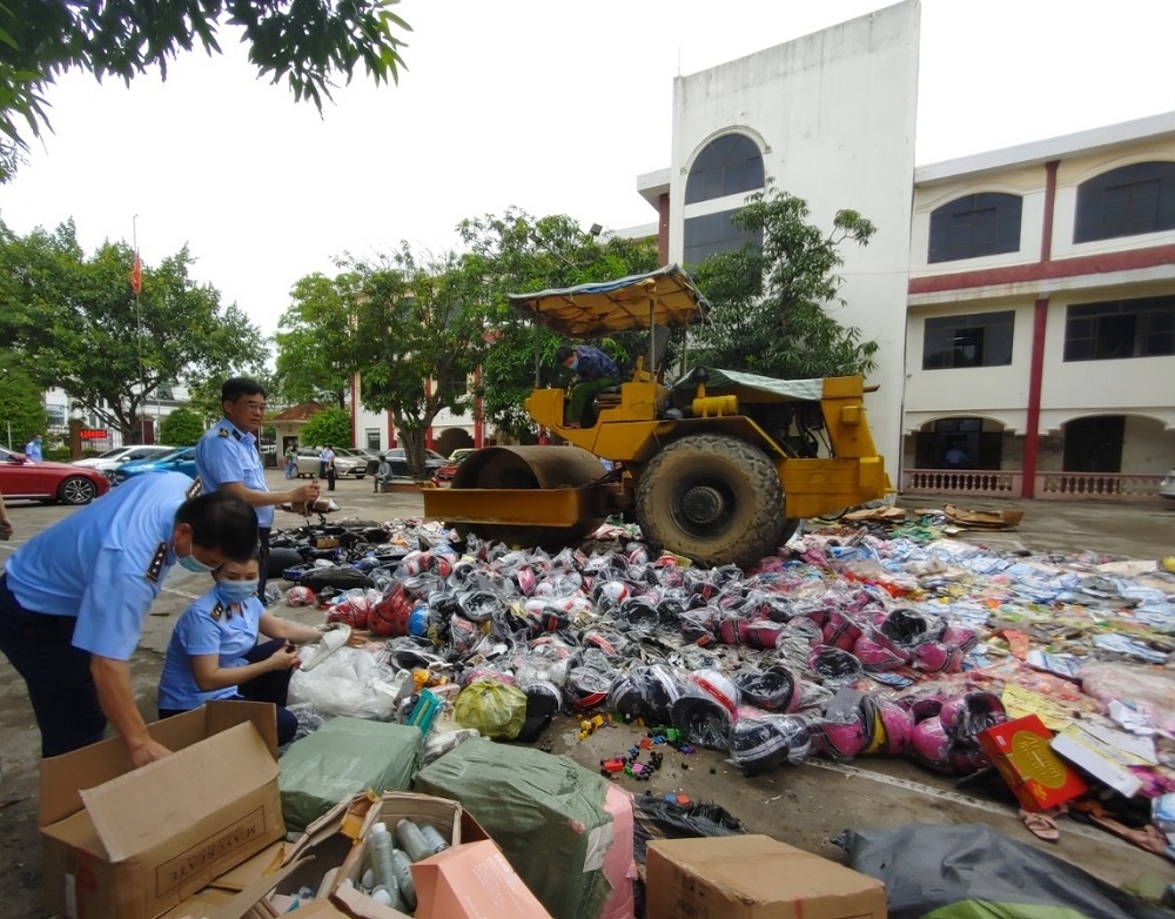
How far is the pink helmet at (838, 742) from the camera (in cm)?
237.7
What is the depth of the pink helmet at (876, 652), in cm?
308.2
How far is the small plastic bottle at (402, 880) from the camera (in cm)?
136.9
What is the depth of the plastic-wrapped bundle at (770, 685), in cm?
265.8
